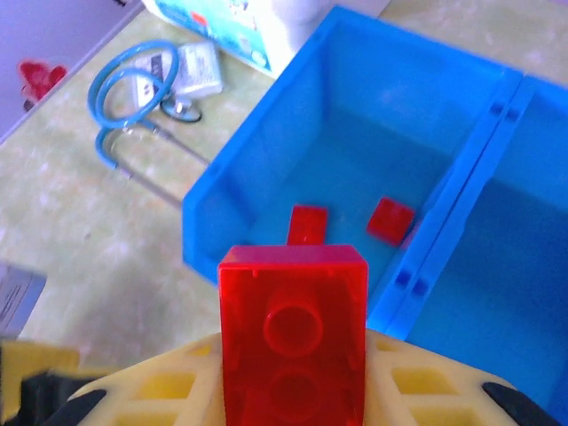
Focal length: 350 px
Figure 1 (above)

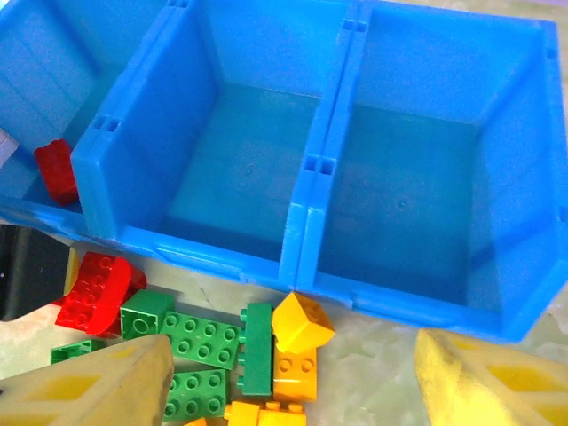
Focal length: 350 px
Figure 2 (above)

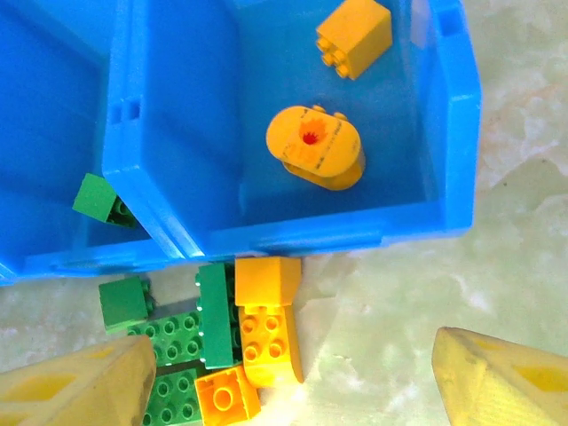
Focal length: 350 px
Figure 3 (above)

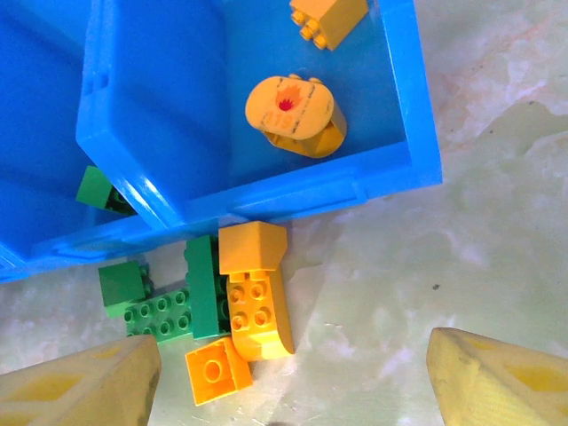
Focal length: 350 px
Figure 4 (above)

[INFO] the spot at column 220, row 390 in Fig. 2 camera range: 9.8 inches
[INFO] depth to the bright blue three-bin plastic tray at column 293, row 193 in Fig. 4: 7.2 inches
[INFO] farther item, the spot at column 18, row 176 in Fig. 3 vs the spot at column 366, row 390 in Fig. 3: The spot at column 18, row 176 in Fig. 3
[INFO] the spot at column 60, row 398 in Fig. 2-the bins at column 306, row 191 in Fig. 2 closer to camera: The spot at column 60, row 398 in Fig. 2
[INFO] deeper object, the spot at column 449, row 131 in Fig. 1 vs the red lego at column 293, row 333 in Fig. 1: The spot at column 449, row 131 in Fig. 1
